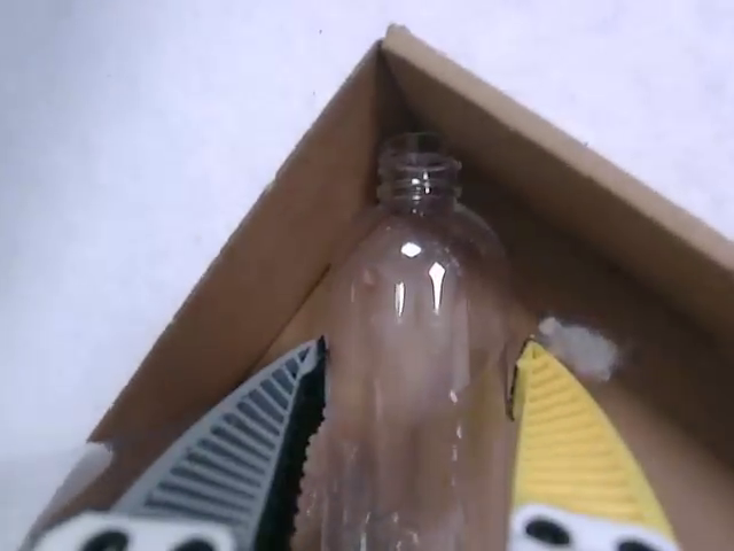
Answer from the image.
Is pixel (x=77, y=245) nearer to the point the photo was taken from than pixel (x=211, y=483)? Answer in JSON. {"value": false}
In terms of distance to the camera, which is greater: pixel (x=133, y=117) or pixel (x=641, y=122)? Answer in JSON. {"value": "pixel (x=133, y=117)"}
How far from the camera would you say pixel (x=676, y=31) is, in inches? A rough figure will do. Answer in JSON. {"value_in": 6}
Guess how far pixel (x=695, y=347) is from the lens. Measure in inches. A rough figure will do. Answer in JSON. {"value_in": 5}
